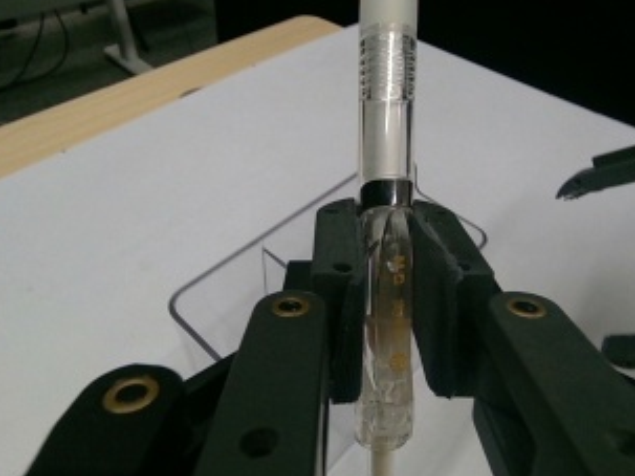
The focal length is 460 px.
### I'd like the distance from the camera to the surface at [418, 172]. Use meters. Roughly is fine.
Maybe 0.37m.

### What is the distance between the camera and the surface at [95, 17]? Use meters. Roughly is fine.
About 1.96m from the camera.

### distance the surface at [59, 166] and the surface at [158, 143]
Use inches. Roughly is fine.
I get 3in.

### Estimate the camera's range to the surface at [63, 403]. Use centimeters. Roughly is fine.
Looks like 24cm.

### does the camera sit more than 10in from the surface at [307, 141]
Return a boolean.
true

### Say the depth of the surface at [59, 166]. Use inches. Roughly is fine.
The surface at [59, 166] sits about 14in away.

